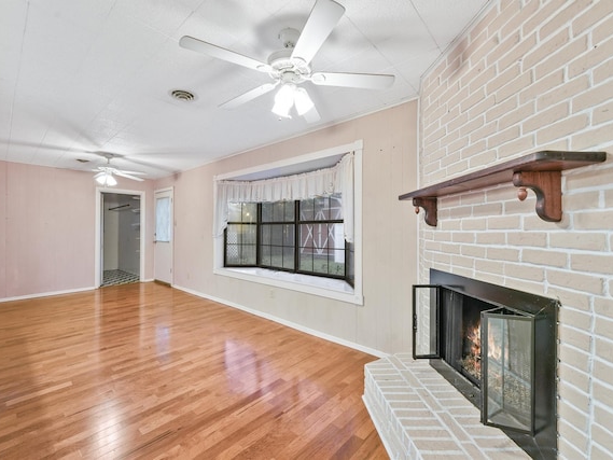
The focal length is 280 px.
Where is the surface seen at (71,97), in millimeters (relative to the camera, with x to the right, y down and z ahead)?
(-2032, -1145, 2401)

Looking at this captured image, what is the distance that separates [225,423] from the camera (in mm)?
1784

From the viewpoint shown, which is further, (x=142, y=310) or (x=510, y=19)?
(x=142, y=310)

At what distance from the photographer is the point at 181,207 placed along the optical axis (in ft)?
18.0

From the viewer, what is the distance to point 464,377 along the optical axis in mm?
1814

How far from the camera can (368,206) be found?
2.87 meters

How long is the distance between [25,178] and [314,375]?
19.1 ft

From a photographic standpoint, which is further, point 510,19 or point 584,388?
point 510,19

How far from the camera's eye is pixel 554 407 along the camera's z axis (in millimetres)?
1175

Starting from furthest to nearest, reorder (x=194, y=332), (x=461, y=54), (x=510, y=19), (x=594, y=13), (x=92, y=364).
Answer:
1. (x=194, y=332)
2. (x=92, y=364)
3. (x=461, y=54)
4. (x=510, y=19)
5. (x=594, y=13)

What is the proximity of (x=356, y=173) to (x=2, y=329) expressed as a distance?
4471 millimetres

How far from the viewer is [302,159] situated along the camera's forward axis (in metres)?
3.42

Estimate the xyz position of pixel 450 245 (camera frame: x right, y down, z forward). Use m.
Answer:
(0.94, 0.10, 1.90)

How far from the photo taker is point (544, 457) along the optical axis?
3.99ft

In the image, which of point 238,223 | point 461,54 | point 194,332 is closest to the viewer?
point 461,54

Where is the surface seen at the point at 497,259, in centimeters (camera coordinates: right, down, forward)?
(98, 15, 150)

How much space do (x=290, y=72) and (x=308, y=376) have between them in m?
2.26

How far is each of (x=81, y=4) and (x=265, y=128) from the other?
1967 millimetres

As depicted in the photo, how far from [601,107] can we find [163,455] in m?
2.51

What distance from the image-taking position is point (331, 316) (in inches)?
125

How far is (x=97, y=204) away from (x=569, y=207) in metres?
6.74

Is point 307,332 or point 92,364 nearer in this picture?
point 92,364

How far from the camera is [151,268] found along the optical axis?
6.28 m
